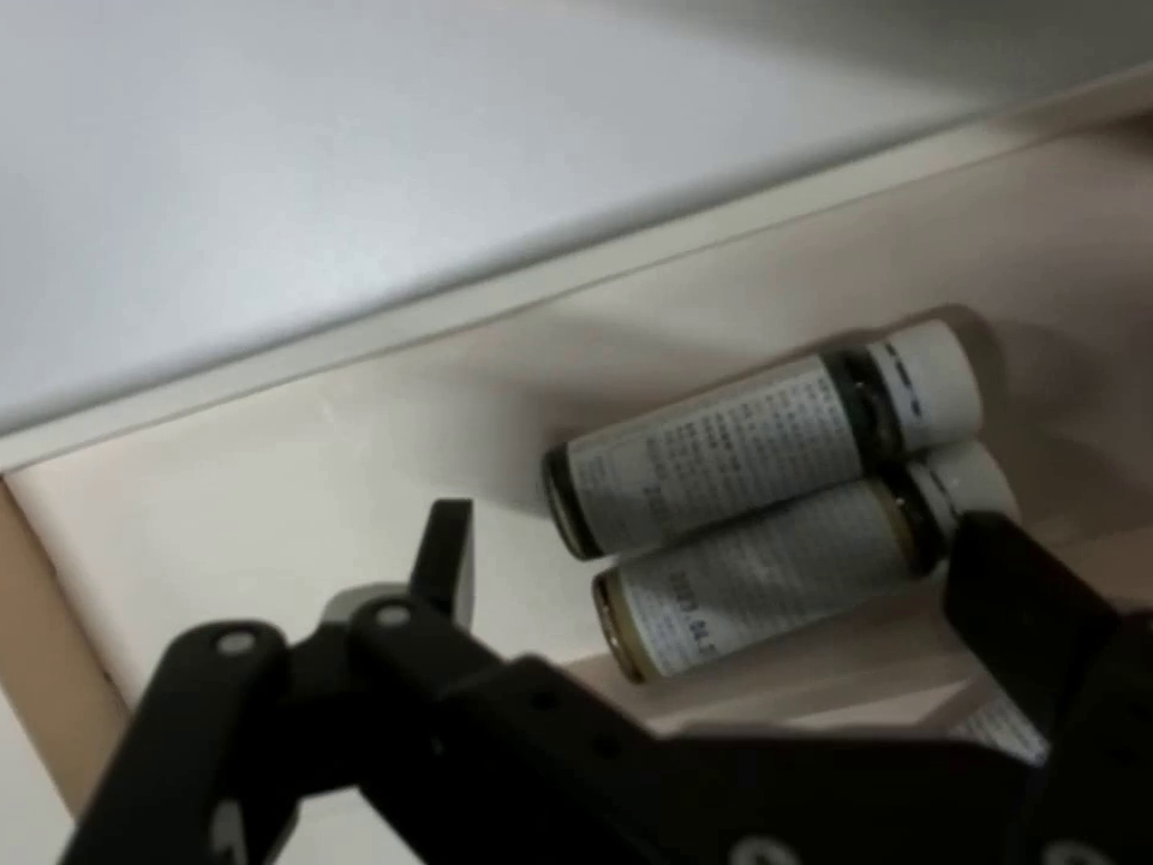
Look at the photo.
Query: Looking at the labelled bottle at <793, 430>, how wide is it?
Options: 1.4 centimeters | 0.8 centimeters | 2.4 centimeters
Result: 2.4 centimeters
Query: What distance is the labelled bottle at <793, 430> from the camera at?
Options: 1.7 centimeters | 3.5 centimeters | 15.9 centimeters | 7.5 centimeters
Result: 15.9 centimeters
